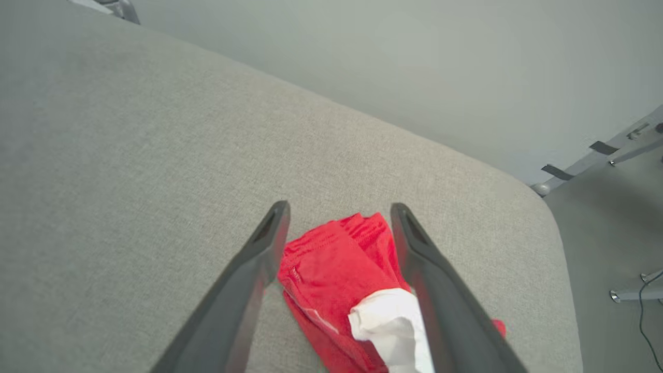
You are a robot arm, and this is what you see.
[request] the depth at the garment located at (334, 267)?
[A] 434 mm
[B] 124 mm
[C] 232 mm
[reply] [C] 232 mm
[request] Which of the two, the surface at (516, 202) or the surface at (208, 306), is further from the camera?
[A] the surface at (516, 202)
[B] the surface at (208, 306)
[reply] [A] the surface at (516, 202)
[request] Quick one: depth of the surface at (297, 23)?
[A] 240 mm
[B] 109 mm
[C] 526 mm
[reply] [C] 526 mm
[request] Tell me how much more distant the surface at (591, 49) is than the surface at (261, 235).
[A] 77 mm
[B] 40 mm
[C] 147 mm
[D] 283 mm
[reply] [D] 283 mm
[request] depth check: the surface at (108, 243) beyond the surface at (158, 180)?
[A] No
[B] Yes
[reply] [A] No
